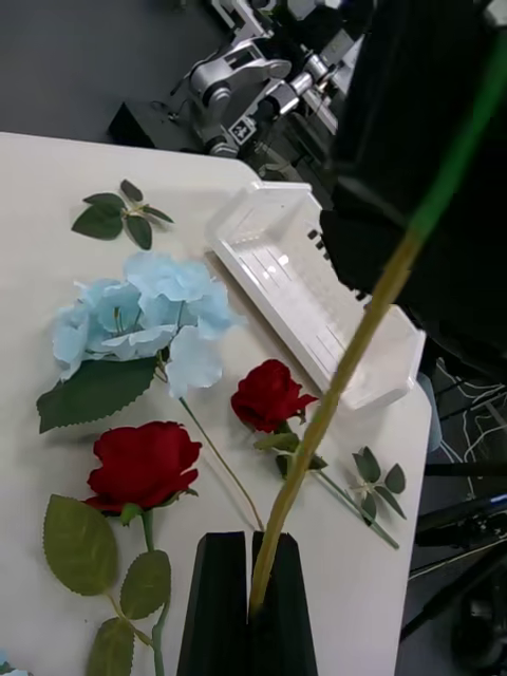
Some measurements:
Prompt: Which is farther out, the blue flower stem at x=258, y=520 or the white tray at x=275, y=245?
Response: white tray

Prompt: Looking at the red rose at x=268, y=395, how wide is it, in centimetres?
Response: 7.1

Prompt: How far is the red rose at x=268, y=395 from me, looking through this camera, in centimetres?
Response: 44.0

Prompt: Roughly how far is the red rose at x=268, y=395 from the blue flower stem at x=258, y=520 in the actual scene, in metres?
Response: 0.124

